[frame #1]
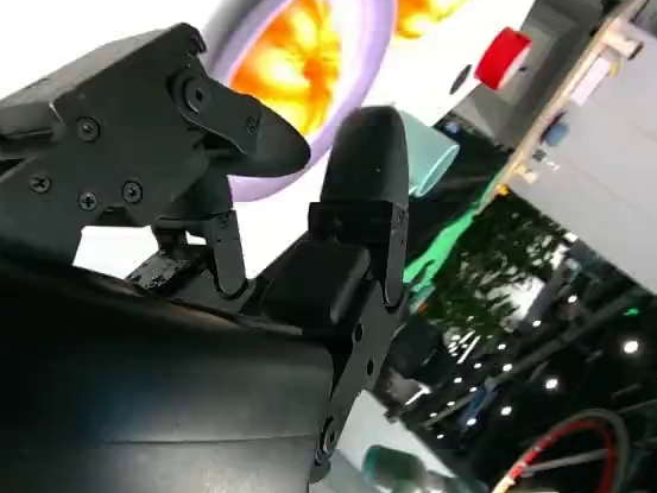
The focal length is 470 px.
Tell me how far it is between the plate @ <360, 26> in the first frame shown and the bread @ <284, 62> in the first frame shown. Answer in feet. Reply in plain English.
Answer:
The estimated distance from the bread @ <284, 62> in the first frame shown to the plate @ <360, 26> in the first frame shown is 0.4 feet.
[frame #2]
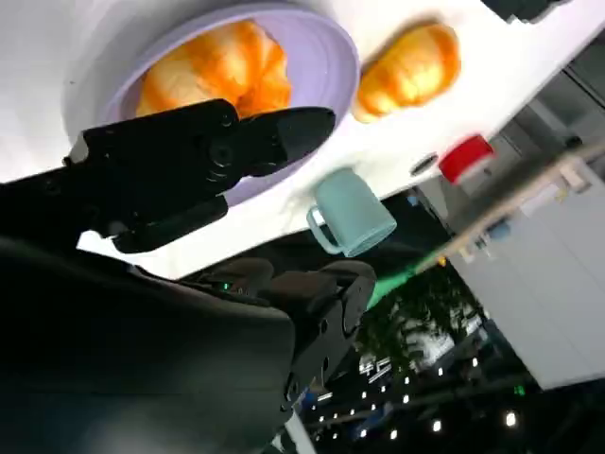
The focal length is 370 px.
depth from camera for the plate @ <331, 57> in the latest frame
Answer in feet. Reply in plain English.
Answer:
The plate @ <331, 57> in the latest frame lies at roughly 0.9 feet from the camera.
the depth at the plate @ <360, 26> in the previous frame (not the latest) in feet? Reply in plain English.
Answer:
The plate @ <360, 26> in the previous frame (not the latest) sits 1.2 feet from the camera.
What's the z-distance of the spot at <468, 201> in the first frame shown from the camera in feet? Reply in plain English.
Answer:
The z-distance from the camera to the spot at <468, 201> in the first frame shown is 3.7 feet.
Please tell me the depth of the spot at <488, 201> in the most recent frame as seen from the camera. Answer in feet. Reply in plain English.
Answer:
From where the picture was taken, the spot at <488, 201> in the most recent frame is about 6.8 feet away.
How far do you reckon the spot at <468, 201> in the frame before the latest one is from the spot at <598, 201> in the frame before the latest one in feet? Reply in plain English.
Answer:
Taking depth into account, the spot at <468, 201> in the frame before the latest one and the spot at <598, 201> in the frame before the latest one are 5.7 feet apart.
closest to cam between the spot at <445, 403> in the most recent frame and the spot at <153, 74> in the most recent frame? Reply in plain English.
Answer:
Looking at the spot at <445, 403> in the most recent frame and the spot at <153, 74> in the most recent frame, what sits nearer the lens is the spot at <153, 74> in the most recent frame.
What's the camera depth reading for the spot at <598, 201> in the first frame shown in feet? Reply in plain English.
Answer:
The distance from the camera to the spot at <598, 201> in the first frame shown is 8.0 feet.
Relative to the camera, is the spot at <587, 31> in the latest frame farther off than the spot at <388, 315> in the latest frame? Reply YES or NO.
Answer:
NO
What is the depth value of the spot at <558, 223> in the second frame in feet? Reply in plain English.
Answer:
The distance from the camera to the spot at <558, 223> in the second frame is 6.6 feet.
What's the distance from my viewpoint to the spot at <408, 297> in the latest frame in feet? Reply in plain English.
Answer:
The depth of the spot at <408, 297> in the latest frame is 13.9 feet.
